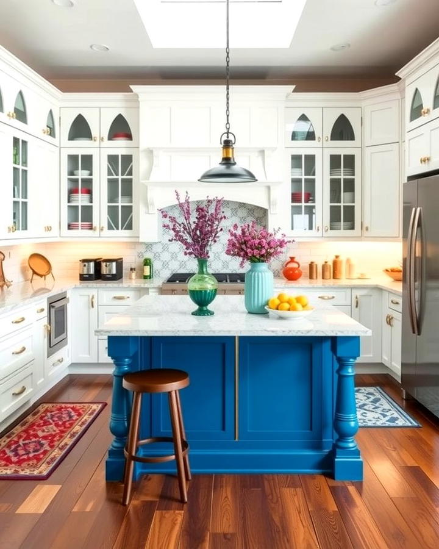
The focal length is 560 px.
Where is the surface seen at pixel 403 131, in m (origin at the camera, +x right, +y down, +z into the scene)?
(1.73, -1.34, 5.24)

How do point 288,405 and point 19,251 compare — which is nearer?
point 288,405

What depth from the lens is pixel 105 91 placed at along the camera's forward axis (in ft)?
19.4

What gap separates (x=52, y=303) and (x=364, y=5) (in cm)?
340

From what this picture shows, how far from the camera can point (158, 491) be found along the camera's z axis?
9.76ft

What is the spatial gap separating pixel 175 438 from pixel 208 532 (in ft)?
1.60

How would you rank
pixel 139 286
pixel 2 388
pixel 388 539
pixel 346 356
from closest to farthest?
pixel 388 539 → pixel 346 356 → pixel 2 388 → pixel 139 286

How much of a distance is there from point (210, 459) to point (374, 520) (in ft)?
3.20

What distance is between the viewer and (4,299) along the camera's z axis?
13.9 feet

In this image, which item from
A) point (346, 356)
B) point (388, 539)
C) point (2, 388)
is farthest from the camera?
point (2, 388)

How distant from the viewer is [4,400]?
384 cm

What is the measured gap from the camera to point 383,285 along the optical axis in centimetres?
522

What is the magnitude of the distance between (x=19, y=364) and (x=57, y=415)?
1.58ft

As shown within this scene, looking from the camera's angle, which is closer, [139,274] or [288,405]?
[288,405]

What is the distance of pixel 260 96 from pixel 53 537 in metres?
4.26

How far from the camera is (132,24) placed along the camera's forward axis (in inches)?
173

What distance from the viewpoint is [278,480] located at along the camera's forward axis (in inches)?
122

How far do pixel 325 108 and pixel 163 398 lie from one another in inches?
141

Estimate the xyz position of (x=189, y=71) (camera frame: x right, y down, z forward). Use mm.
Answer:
(-295, -2020, 5574)

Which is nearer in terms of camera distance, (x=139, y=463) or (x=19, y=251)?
(x=139, y=463)

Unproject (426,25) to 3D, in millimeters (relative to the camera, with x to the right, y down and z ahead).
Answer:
(1640, -1969, 4434)

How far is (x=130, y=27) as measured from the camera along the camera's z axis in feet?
14.6

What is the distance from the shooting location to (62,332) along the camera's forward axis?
5.11 meters
